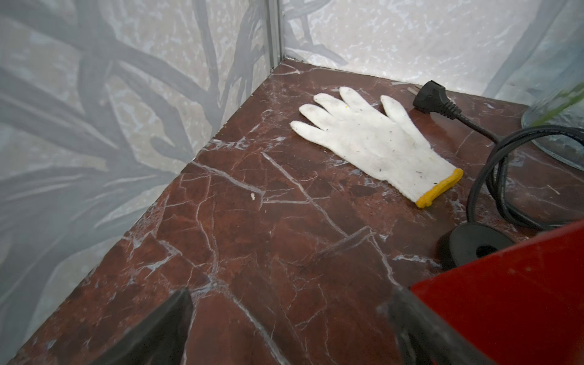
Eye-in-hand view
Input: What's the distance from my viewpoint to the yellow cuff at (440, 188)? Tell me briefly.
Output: Looks like 0.211 metres.
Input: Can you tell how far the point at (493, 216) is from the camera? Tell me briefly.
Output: Somewhere near 0.204 metres.
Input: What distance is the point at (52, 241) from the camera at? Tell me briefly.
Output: Roughly 0.195 metres.
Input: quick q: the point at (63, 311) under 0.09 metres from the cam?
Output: no
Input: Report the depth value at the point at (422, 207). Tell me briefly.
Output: About 0.212 metres.
